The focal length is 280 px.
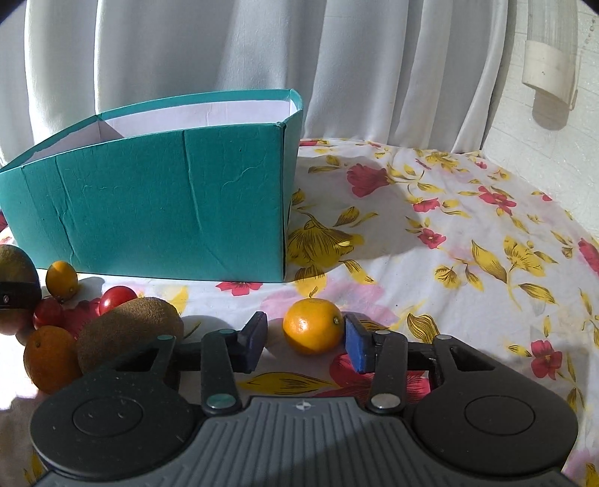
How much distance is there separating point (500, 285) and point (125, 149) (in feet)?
0.982

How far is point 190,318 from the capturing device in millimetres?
170

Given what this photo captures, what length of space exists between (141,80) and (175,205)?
32.4 cm

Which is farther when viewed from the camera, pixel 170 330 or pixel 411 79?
pixel 411 79

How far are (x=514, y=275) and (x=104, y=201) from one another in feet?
1.133

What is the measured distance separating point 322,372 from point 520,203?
1.359ft

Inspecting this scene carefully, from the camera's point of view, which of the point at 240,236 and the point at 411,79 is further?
the point at 411,79

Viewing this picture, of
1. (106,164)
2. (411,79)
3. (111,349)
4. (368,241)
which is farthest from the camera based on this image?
(411,79)

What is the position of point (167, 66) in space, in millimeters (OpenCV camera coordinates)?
(-203, -279, 312)

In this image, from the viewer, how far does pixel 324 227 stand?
25.4 cm

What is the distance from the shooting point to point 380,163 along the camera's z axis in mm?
388

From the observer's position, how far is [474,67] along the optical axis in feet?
1.232

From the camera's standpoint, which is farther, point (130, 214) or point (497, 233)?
point (497, 233)

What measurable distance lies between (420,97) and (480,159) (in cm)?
19.6

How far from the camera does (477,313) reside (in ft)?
0.582

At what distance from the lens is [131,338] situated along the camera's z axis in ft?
0.379

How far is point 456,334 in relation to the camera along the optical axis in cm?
16.4

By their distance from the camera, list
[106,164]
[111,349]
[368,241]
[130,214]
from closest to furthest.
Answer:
1. [111,349]
2. [106,164]
3. [130,214]
4. [368,241]

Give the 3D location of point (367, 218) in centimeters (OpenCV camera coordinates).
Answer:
(6.3, -3.3, 26.8)

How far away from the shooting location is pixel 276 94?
290 mm

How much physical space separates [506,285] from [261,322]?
0.216 metres

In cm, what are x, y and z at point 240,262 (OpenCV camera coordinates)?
(-4.2, 0.6, 18.5)

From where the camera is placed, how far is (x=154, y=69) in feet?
1.008
